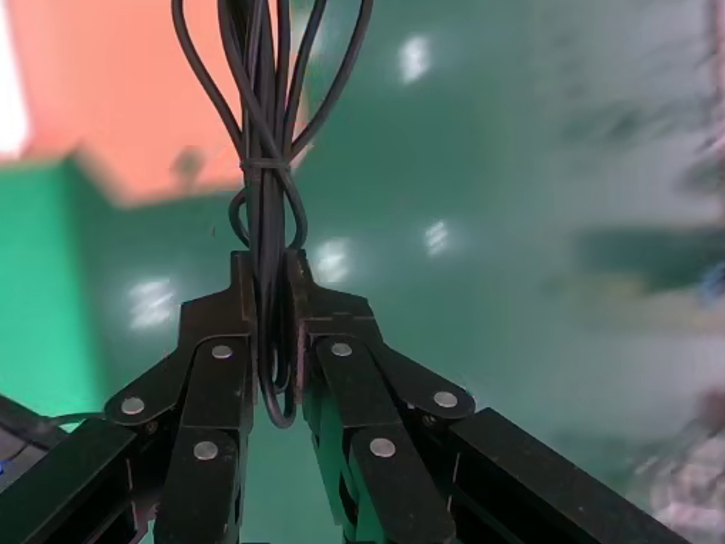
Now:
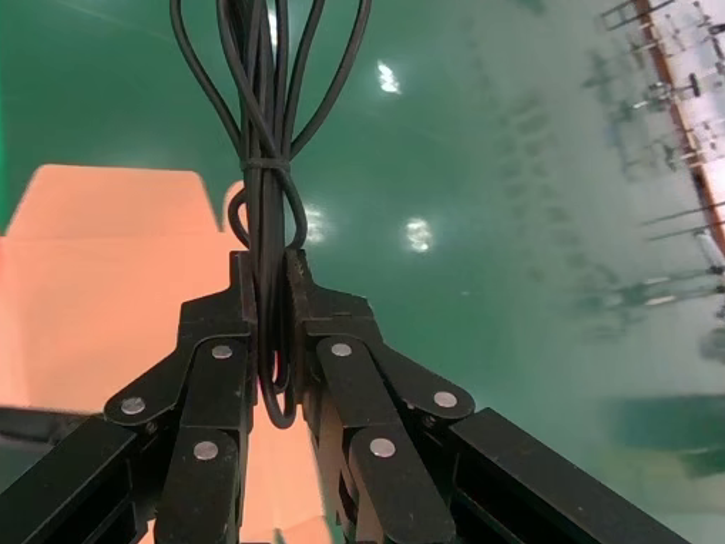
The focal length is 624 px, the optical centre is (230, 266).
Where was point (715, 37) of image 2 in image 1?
out of view
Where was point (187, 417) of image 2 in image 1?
on the gripper
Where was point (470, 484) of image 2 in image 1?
on the gripper
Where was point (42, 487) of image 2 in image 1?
on the gripper
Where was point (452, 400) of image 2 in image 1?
on the gripper
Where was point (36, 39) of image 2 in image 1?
out of view
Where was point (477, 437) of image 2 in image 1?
on the gripper
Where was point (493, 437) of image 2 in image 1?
on the gripper
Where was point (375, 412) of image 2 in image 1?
on the gripper
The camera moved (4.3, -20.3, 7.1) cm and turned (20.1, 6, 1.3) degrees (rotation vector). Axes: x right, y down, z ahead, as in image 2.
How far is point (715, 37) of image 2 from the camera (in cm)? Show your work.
Same point in image 1: out of view, so can't triangulate
Depth by eye ≈ 355.1 cm
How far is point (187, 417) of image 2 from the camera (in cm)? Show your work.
Same point in image 1: it moves with the camera, so can't triangulate
Depth by eye ≈ 9.7 cm
